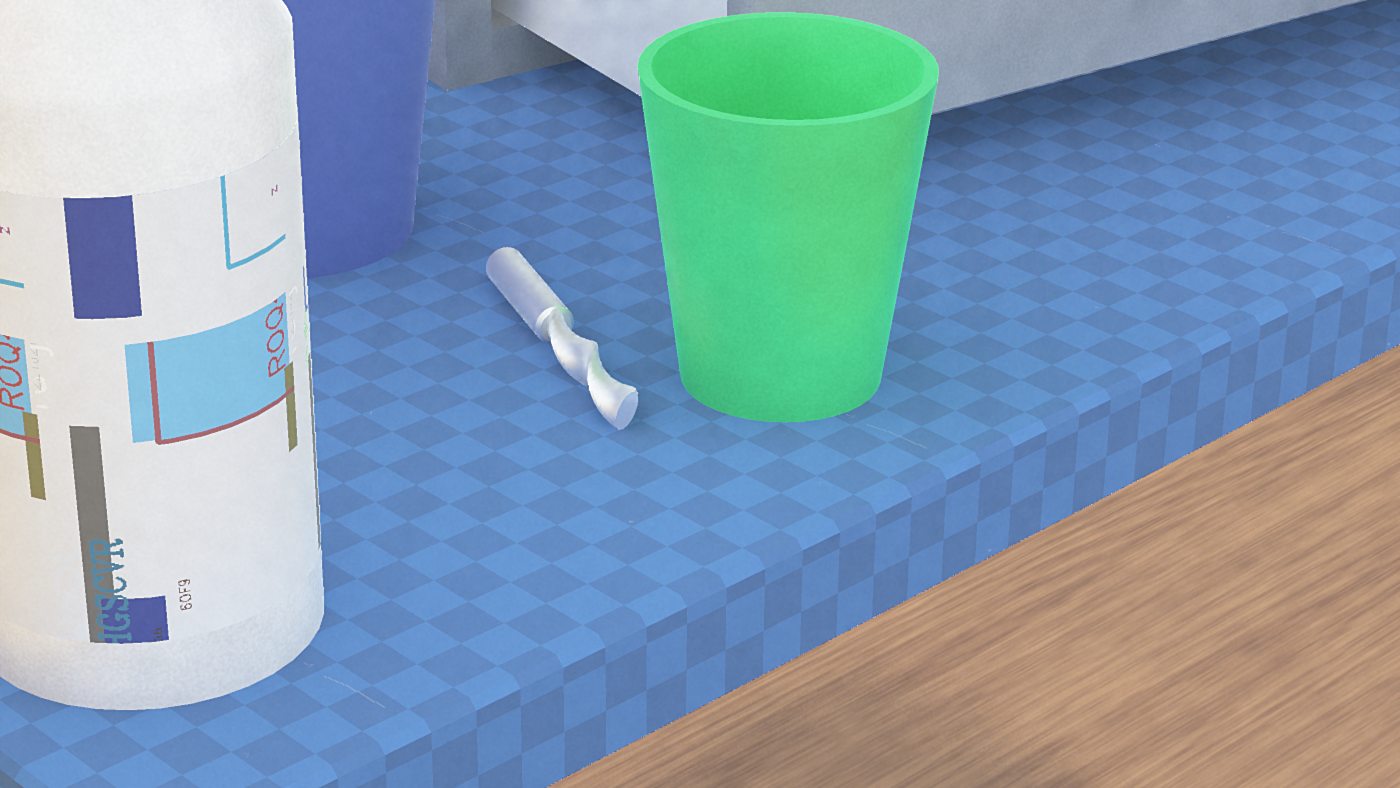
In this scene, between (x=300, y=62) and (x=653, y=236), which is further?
(x=653, y=236)

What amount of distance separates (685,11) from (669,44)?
0.103 m

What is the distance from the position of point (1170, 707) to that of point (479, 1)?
39.57 inches

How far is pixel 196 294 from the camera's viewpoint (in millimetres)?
557

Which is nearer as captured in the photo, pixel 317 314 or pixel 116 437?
pixel 116 437

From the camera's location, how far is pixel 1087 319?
2.440 feet

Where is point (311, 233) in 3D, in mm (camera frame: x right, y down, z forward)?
(-94, -39, 752)

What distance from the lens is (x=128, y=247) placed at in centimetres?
54.8

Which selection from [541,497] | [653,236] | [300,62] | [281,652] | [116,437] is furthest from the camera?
[653,236]

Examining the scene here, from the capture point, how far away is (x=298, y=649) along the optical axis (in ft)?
2.000

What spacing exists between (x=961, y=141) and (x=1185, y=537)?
3.711 ft

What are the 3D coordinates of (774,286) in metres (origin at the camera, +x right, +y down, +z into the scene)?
(0.016, -0.023, 0.676)

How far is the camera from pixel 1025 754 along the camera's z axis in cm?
172.3

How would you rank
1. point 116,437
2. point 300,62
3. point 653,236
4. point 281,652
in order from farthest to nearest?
point 653,236, point 300,62, point 281,652, point 116,437

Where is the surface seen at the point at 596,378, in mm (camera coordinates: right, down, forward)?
(-23, -3, 698)

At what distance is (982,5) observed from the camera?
2.648ft

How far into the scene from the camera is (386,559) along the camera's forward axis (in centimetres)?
64.2

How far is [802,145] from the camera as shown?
0.655 meters

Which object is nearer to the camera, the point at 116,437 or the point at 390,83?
the point at 116,437

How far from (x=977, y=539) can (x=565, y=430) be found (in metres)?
0.095

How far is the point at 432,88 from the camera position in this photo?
0.867m

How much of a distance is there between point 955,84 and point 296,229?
0.917 feet

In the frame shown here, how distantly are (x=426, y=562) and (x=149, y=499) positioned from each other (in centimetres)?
8.4
